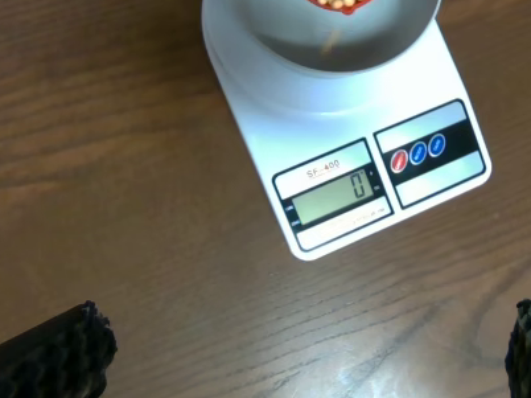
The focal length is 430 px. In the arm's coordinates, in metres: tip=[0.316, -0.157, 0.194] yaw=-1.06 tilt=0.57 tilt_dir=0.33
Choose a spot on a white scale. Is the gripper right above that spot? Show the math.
White scale: pixel (367, 148)
Going straight down, the gripper lands at: (278, 262)
Error right in the picture ≈ 0.057 m
Error up in the picture ≈ 0.077 m
Picture right, in the arm's axes = (cos(yaw), sin(yaw)) = (cos(-1.06), sin(-1.06)) = (0.489, -0.872)
Picture up, in the arm's axes = (-sin(yaw), cos(yaw)) = (0.872, 0.489)
Move = error right * picture right + error up * picture up = 0.057 * (0.489, -0.872) + 0.077 * (0.872, 0.489) = (0.095, -0.012) m
New position = tip + move = (0.316, -0.157) + (0.095, -0.012) = (0.411, -0.169) m
Length of the move = sqrt(0.095^2 + (-0.012)^2) = 0.096 m
Lined up (within 0.02 m)? 0.096 >= 0.02, so no
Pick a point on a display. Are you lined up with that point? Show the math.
Display: pixel (344, 191)
Going straight down, the gripper lands at: (278, 262)
Error right in the picture ≈ 0.042 m
Error up in the picture ≈ 0.049 m
Picture right, in the arm's axes = (cos(yaw), sin(yaw)) = (cos(-1.06), sin(-1.06)) = (0.489, -0.872)
Picture up, in the arm's axes = (-sin(yaw), cos(yaw)) = (0.872, 0.489)
Move = error right * picture right + error up * picture up = 0.042 * (0.489, -0.872) + 0.049 * (0.872, 0.489) = (0.063, -0.013) m
New position = tip + move = (0.316, -0.157) + (0.063, -0.013) = (0.379, -0.170) m
Length of the move = sqrt(0.063^2 + (-0.013)^2) = 0.064 m
Lined up (within 0.02 m)? 0.064 >= 0.02, so no
